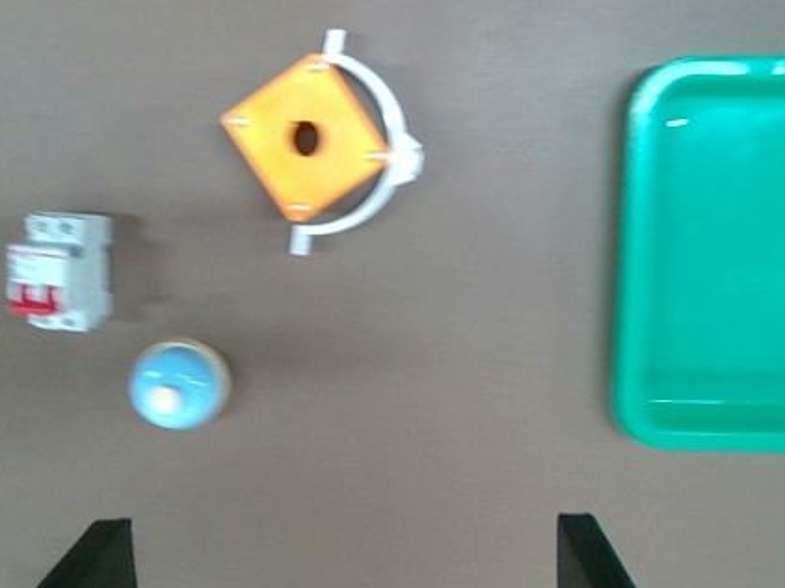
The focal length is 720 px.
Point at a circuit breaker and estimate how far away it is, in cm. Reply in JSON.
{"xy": [60, 291], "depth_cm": 45.5}
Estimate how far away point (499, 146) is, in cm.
48.9
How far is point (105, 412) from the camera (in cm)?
53.9
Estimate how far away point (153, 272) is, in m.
0.52
